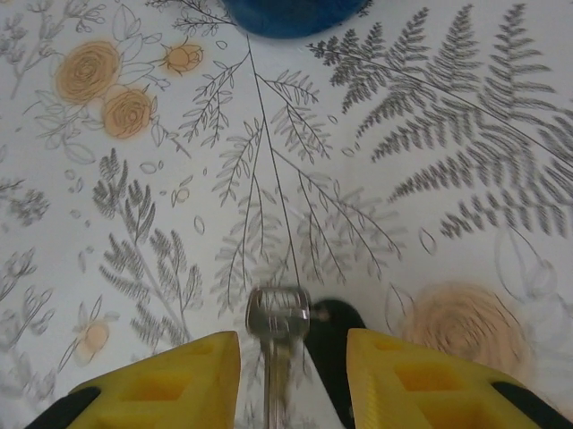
Operator: how far forward must the claw go to be level with the small metal key
a) 6.0 centimetres
b) 3.1 centimetres
c) 11.9 centimetres
d) 23.5 centimetres
Robot: b
Operator: Work out how far left or right the small metal key is from the claw. Answer in cm.
Robot: left: 0.5 centimetres
